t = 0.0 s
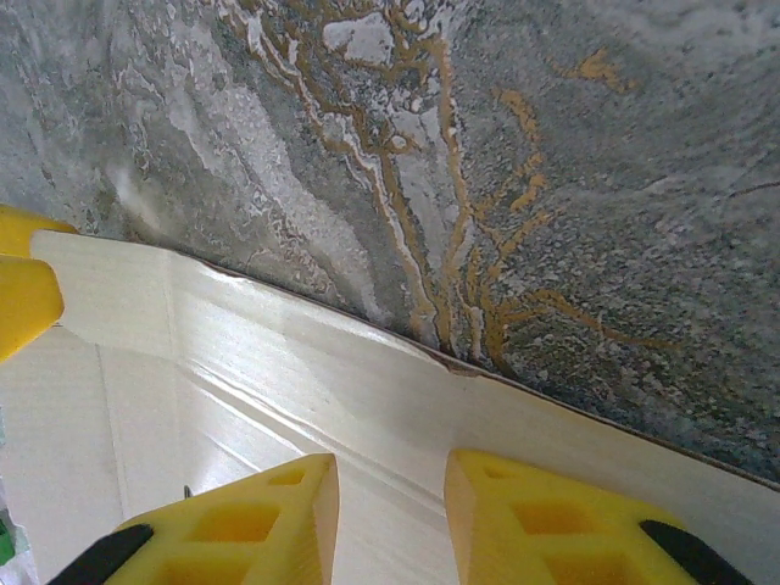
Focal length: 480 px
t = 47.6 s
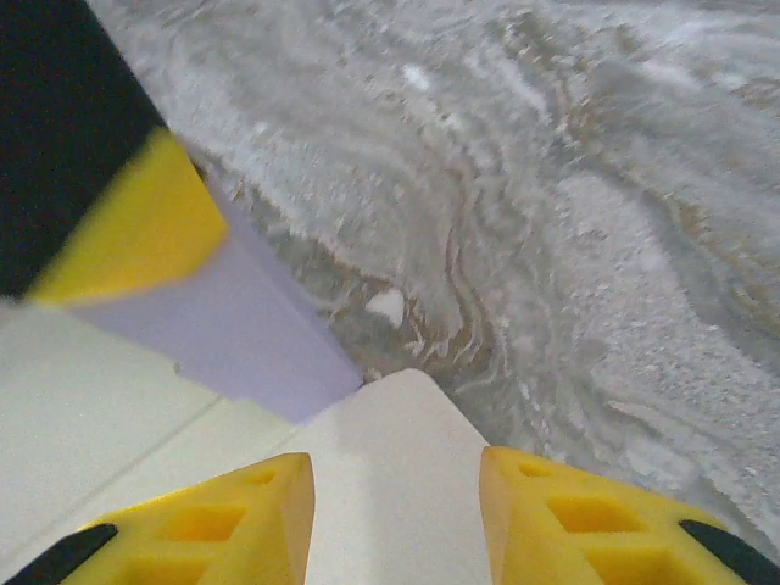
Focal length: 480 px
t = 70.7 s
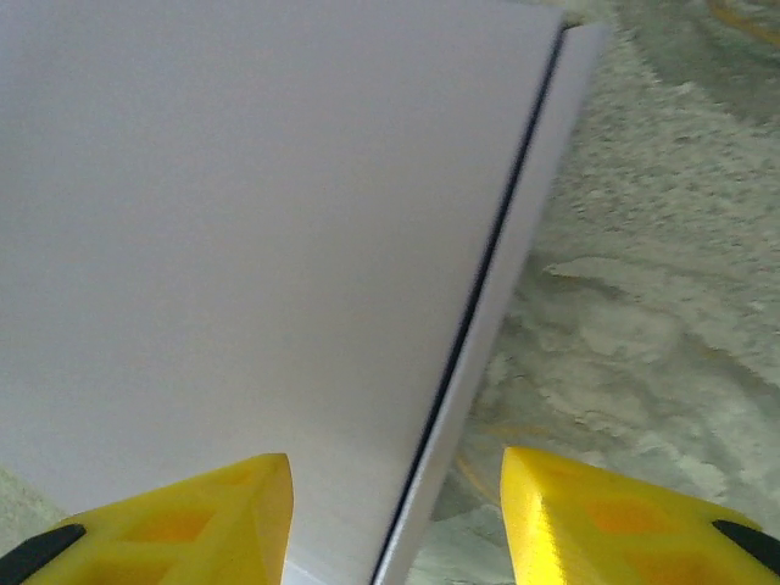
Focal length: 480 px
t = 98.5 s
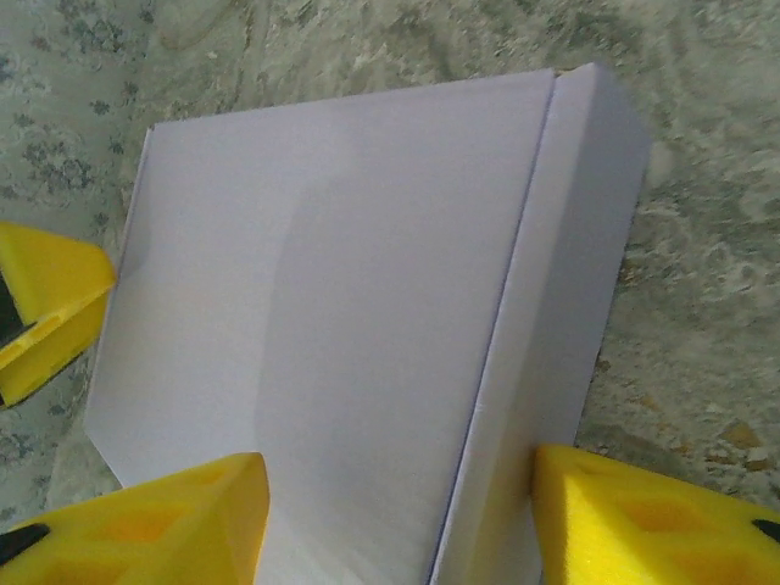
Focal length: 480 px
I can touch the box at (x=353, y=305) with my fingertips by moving 0.9 cm to the left, 2.4 cm up and 2.6 cm forward.
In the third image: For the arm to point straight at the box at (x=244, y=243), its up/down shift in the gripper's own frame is 2.2 cm up.
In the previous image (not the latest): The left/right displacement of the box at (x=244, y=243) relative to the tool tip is 4.7 cm to the left.
